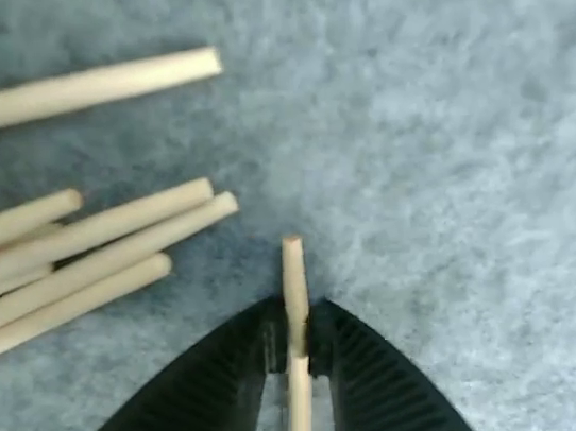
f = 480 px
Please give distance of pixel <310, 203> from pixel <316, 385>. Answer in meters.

0.059 meters

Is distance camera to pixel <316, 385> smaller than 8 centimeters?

no

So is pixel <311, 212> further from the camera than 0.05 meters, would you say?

yes

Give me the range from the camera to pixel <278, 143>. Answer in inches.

3.4 inches

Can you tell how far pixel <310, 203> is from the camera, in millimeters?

94 millimeters

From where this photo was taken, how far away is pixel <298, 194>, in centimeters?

9.3 centimeters

